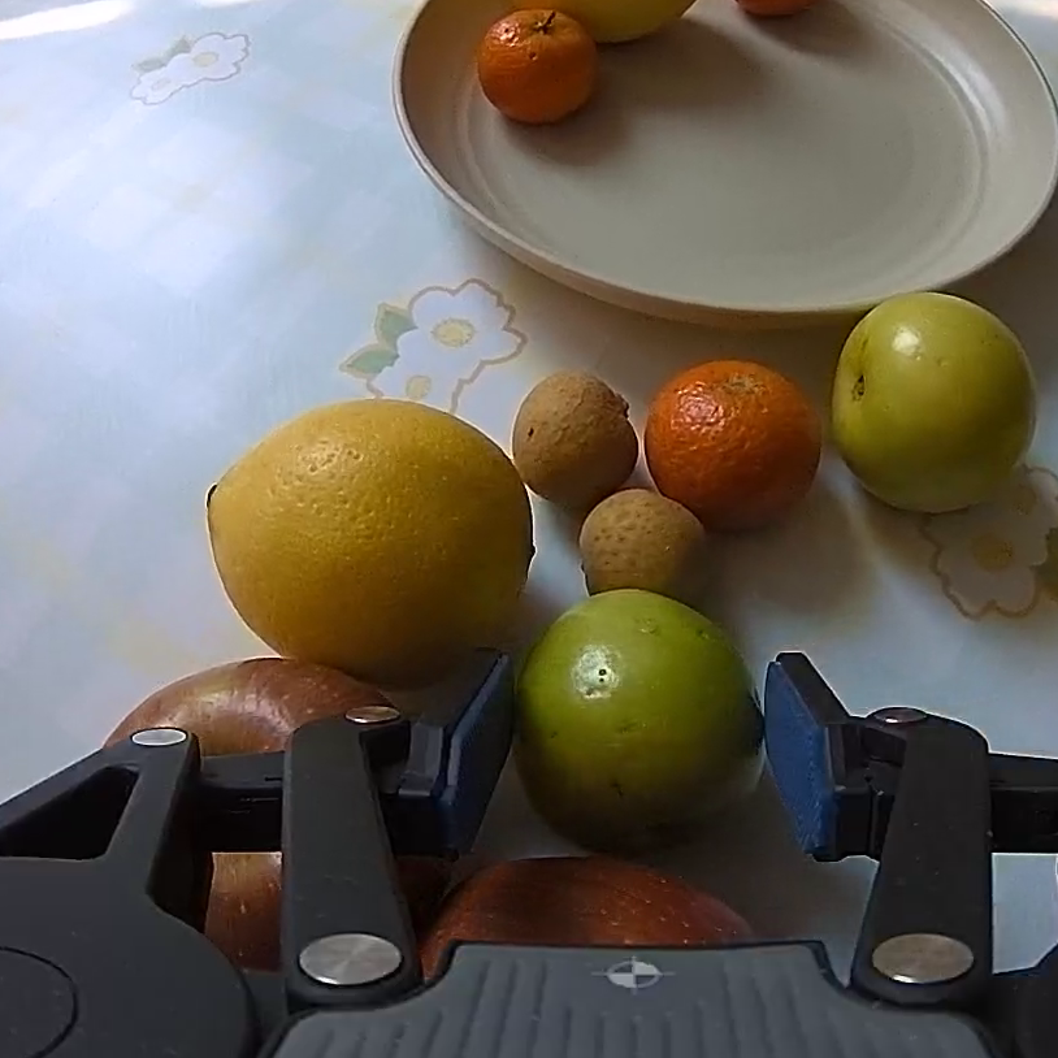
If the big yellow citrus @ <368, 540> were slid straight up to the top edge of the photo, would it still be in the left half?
yes
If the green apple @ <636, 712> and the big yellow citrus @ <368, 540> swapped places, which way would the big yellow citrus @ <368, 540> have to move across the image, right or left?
right
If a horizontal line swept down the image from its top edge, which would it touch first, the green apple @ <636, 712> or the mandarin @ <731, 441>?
the mandarin
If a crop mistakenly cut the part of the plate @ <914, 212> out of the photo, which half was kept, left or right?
left
